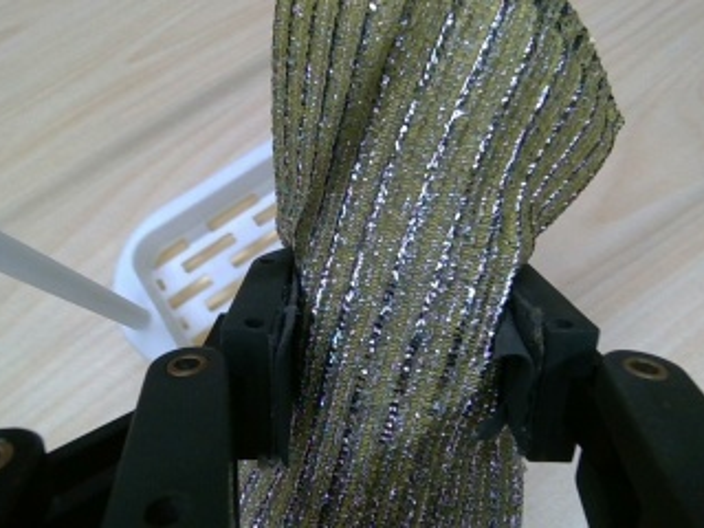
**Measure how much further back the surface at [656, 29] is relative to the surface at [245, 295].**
The gap is 132 millimetres.

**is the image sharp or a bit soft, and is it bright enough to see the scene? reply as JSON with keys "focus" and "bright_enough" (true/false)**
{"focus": "a bit soft", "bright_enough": true}

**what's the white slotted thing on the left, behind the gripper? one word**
Rack

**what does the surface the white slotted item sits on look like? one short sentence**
It has a pale wood-grain pattern.

